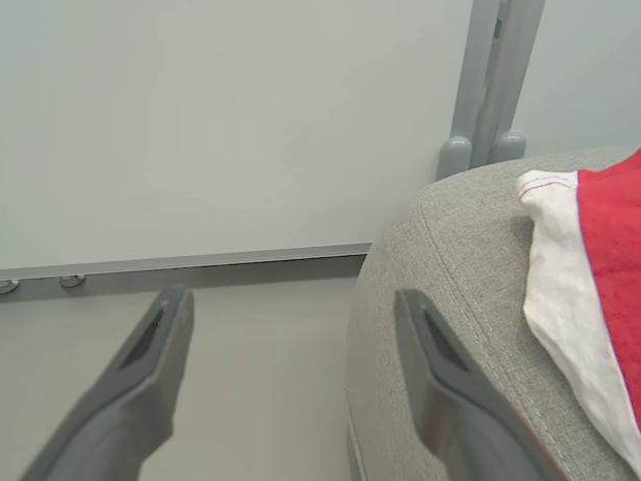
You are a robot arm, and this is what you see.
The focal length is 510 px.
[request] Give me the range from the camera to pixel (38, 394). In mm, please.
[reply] Roughly 601 millimetres
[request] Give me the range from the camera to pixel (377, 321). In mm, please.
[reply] Roughly 356 millimetres
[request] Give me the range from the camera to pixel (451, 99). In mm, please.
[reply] Roughly 622 millimetres
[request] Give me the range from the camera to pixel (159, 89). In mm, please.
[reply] Roughly 560 millimetres
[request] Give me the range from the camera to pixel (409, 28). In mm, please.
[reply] Roughly 565 millimetres
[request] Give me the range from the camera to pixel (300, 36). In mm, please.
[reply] Roughly 551 millimetres
